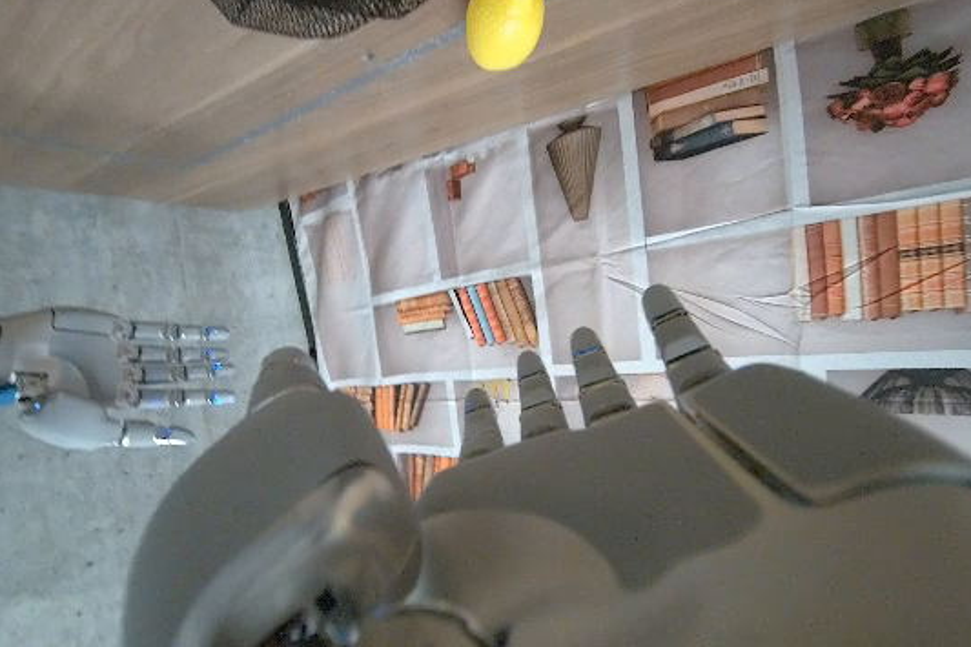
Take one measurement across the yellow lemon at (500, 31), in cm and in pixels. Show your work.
Real size ≈ 5.9 cm
Opposite edges: (467, 31), (541, 31)
Size in pixels = 541 - 467 = 74 px
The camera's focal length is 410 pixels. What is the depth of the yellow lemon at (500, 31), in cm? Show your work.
Distance = focal length × real size / size in pixels = 410 × 5.9 / 74 = 32.7 cm
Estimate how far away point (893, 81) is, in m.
0.425
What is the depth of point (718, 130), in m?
0.495
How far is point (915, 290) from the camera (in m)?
0.425
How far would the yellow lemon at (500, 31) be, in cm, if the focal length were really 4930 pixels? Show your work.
Distance = focal length × real size / size in pixels = 4930 × 5.9 / 74 = 393.1 cm
